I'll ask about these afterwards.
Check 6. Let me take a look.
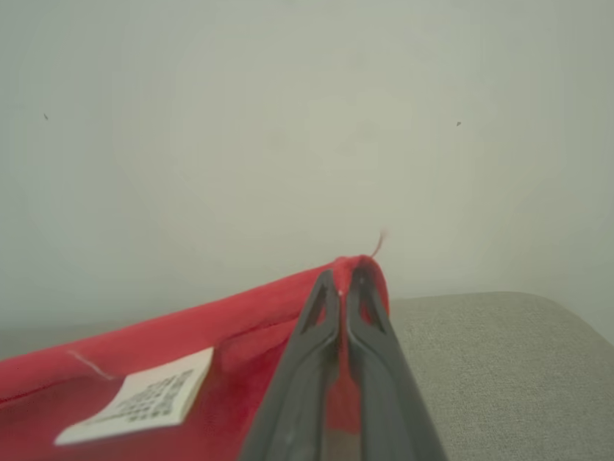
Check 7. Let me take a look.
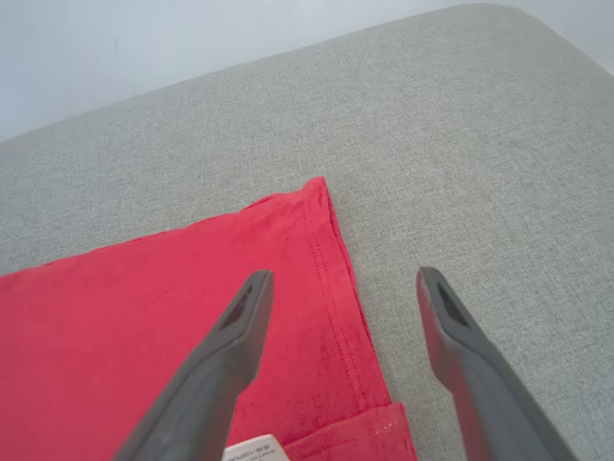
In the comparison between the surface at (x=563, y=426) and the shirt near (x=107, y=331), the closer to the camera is the surface at (x=563, y=426).
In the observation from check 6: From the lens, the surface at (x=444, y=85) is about fifty centimetres away.
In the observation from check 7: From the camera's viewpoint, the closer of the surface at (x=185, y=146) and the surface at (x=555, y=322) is the surface at (x=555, y=322).
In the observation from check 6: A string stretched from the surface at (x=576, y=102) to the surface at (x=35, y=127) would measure seventy-eight centimetres.
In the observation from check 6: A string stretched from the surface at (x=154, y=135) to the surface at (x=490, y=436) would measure fifty-six centimetres.
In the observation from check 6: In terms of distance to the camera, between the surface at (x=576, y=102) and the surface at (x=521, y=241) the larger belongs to the surface at (x=521, y=241).
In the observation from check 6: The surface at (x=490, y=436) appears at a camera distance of twenty-five centimetres.
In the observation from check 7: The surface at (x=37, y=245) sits twenty-nine centimetres from the camera.
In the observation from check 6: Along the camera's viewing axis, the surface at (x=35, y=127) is fifty-seven centimetres out.
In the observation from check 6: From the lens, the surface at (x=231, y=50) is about fifty-one centimetres away.
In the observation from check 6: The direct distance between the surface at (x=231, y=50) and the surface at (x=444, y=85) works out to twenty-nine centimetres.
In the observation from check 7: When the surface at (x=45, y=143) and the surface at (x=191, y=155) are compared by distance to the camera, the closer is the surface at (x=191, y=155).
